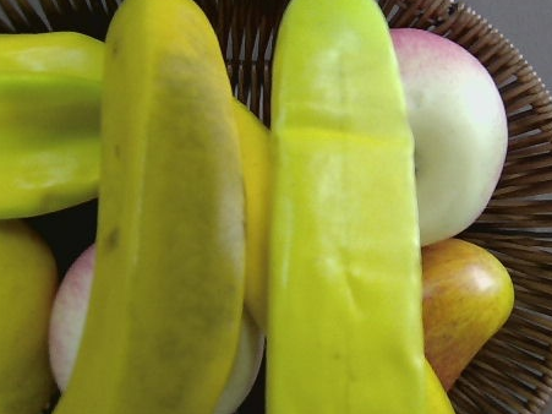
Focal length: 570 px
How far off is the point at x=490, y=309 from whoever took this picture (inches)? Digits only. Answer: 8.6
Of the point at x=335, y=257 and the point at x=86, y=102, which one is farther from the camera? Answer: point at x=86, y=102
For the point at x=65, y=408 and the point at x=11, y=82, which is farther from the camera? Answer: point at x=11, y=82
Estimate the camera's range to the point at x=56, y=75. Measure in inches. Digits only. Answer: 7.4
How far into the scene is the point at x=484, y=135, counting from the camera (inches)? Digits only. Answer: 7.3
